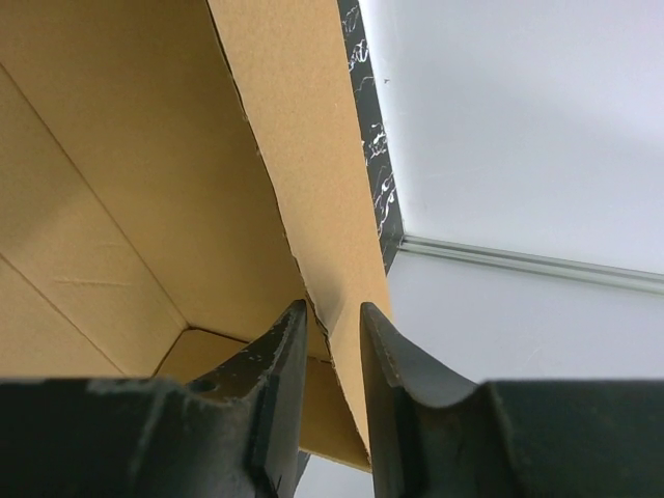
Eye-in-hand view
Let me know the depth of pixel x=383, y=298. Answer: approximately 19.6 cm
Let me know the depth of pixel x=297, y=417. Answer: approximately 11.3 cm
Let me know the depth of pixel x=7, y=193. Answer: approximately 20.4 cm
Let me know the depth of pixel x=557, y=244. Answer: approximately 71.7 cm
